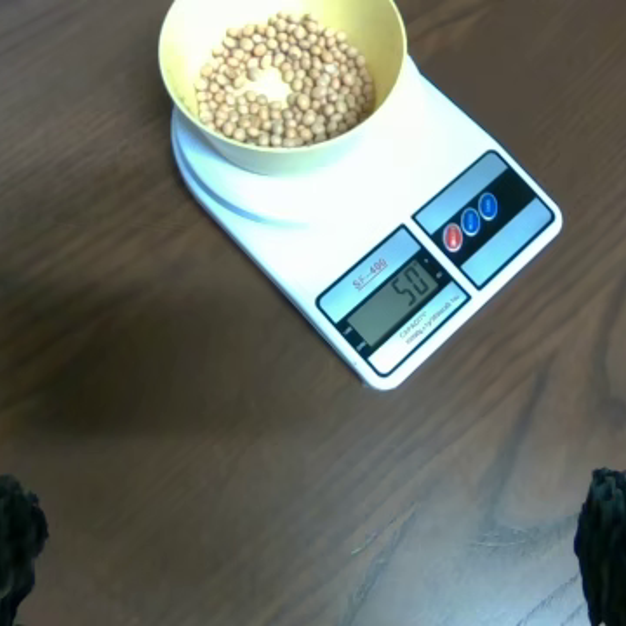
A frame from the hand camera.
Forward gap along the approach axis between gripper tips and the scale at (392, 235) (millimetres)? 226 mm
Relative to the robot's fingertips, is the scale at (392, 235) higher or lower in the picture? higher
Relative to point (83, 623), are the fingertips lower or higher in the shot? higher
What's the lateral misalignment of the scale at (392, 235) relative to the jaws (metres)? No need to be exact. right 0.04 m
